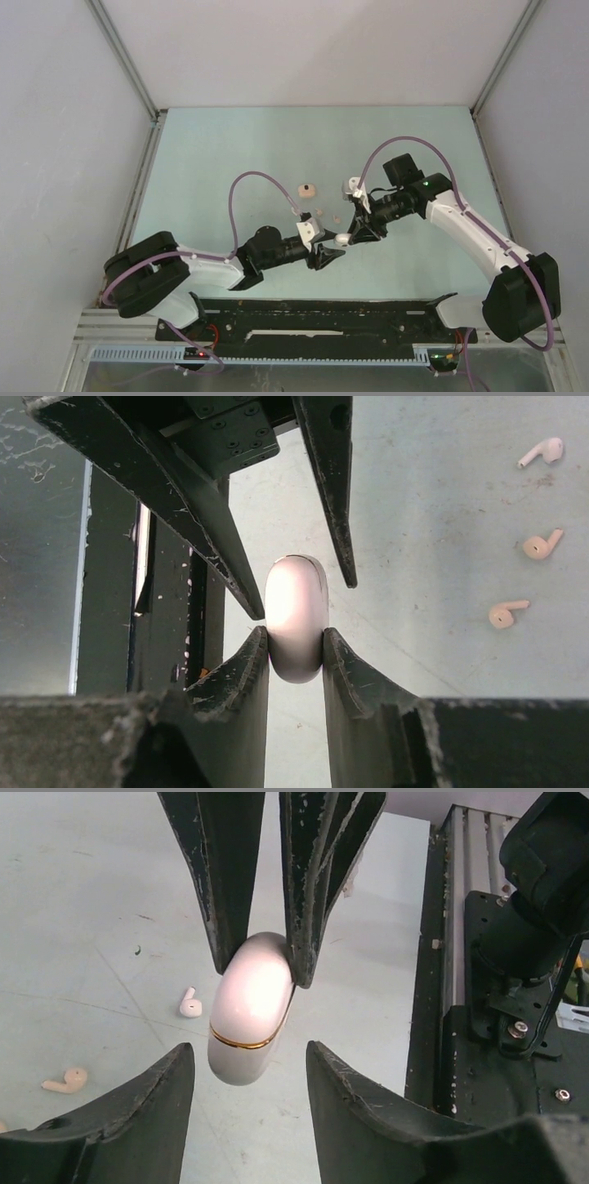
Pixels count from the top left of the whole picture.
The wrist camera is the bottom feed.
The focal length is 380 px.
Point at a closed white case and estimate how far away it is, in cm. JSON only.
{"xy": [250, 995], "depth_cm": 11.8}
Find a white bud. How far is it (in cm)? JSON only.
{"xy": [190, 1003], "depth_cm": 31.6}
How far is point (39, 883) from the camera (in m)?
0.405
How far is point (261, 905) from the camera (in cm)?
39.8
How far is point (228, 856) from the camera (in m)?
0.120
